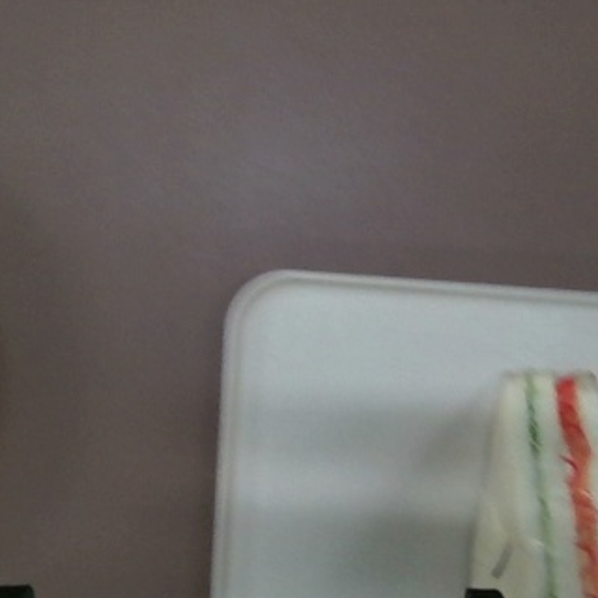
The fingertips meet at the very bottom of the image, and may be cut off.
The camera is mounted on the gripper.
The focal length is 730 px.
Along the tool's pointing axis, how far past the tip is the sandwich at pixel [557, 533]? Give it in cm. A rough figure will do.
19 cm
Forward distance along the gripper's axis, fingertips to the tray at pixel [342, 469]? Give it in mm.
238 mm
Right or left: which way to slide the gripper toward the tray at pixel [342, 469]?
right
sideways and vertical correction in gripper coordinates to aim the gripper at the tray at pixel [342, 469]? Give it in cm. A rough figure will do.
3 cm to the right and 5 cm down
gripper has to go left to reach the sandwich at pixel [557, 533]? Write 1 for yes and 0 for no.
0
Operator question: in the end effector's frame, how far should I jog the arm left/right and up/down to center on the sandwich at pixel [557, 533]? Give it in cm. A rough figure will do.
14 cm to the right and 6 cm down
